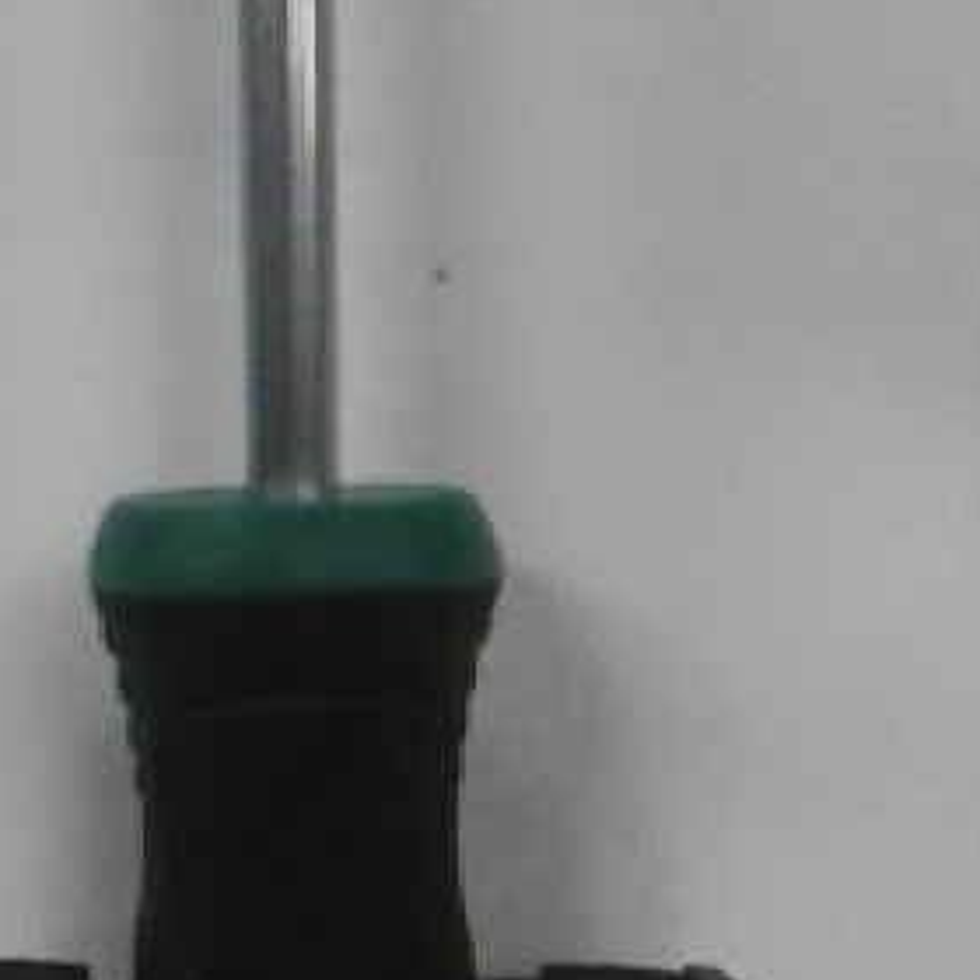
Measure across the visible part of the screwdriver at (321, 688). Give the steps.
Physical span ~ 2.0 cm
Opposite edges: (125, 691), (471, 687)
Span in pixels = sqrt((471 - 125)**2 + (691 - 687)**2) = 346 px
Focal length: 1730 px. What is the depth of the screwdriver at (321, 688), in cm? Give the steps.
Depth = focal length * physical span / span in pixels = 1730 * 2.0 / 346 = 10.0 cm
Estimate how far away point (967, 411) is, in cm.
12.2
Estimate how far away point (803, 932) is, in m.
0.129
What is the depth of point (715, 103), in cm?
11.9
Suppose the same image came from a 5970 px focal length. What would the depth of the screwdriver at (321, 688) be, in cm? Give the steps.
Depth = focal length * physical span / span in pixels = 5970 * 2.0 / 346 = 34.5 cm
